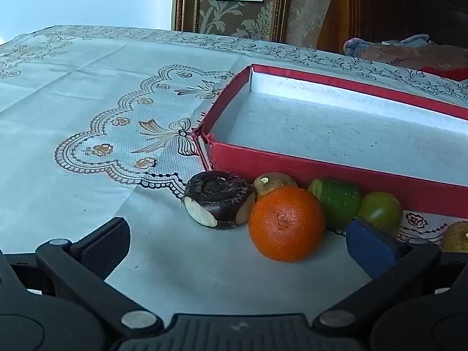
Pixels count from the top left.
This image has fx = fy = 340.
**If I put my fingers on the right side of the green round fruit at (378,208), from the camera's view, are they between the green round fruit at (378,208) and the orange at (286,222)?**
No

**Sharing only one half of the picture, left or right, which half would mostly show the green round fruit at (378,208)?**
Right

